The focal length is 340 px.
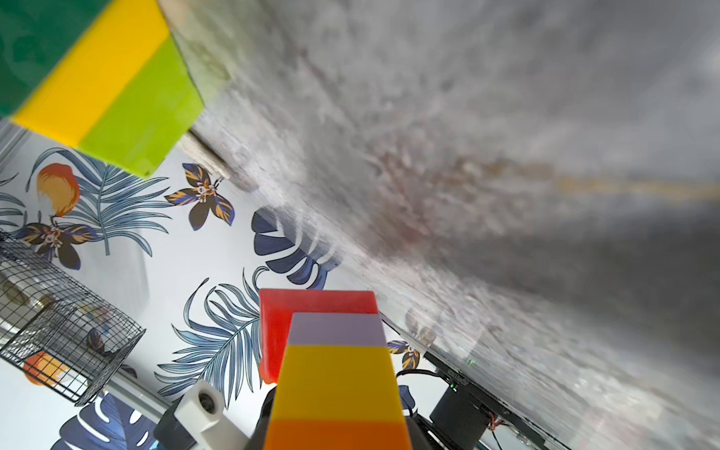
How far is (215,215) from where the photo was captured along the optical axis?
0.663m

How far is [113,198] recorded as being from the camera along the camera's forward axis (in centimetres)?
61.5

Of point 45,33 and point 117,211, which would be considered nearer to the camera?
point 45,33

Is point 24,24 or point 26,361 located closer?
point 24,24

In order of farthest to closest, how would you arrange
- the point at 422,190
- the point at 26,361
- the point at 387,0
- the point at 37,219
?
the point at 37,219 > the point at 26,361 > the point at 422,190 > the point at 387,0

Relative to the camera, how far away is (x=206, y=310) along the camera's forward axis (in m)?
0.668

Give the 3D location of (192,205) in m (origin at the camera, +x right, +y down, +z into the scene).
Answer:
(-0.329, -0.035, 0.651)

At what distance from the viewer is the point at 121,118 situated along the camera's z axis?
8.2 cm

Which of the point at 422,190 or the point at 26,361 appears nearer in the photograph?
the point at 422,190

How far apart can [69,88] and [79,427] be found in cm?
85.2

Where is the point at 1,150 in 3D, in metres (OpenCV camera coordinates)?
(-0.603, -0.116, 0.543)

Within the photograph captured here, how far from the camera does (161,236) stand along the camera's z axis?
0.640 metres

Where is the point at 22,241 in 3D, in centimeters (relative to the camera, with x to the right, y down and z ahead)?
(-61.1, 2.8, 57.8)

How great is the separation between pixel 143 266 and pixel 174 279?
0.061 m

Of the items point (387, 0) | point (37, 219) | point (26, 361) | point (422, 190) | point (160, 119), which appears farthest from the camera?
point (37, 219)

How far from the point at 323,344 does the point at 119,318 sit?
69.5 centimetres

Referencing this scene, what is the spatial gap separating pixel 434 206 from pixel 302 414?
0.055 m

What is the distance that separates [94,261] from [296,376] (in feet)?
2.339

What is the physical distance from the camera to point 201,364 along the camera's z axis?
0.671 meters

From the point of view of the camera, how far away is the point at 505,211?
0.046 metres

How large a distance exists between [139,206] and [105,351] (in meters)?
0.258

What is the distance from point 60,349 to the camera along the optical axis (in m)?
0.550

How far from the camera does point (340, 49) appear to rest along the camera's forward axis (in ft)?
0.136
